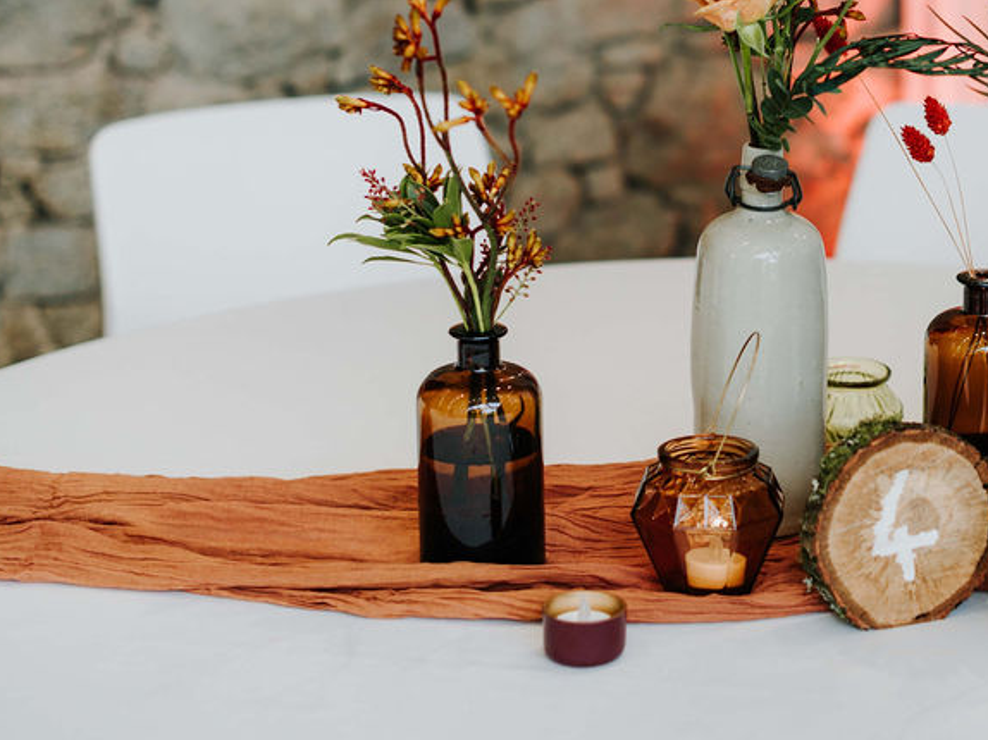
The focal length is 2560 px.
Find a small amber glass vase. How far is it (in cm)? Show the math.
Pixel: (481, 458)
Opposite edges: (475, 333), (486, 561)
Size in pixels = √((486 − 475)² + (561 − 333)²) = 228 px
Physical size ≈ 13.1 cm
Depth = focal length × physical size / size in pixels = 2560 × 13.1 / 228 = 147.1 cm
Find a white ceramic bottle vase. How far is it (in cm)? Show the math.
Pixel: (784, 317)
Opposite edges: (751, 147), (778, 536)
Size in pixels = √((778 − 751)² + (536 − 147)²) = 390 px
Physical size ≈ 22.9 cm
Depth = focal length × physical size / size in pixels = 2560 × 22.9 / 390 = 150.3 cm
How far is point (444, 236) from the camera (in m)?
1.428
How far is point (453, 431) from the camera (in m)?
1.444
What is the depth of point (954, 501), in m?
1.420
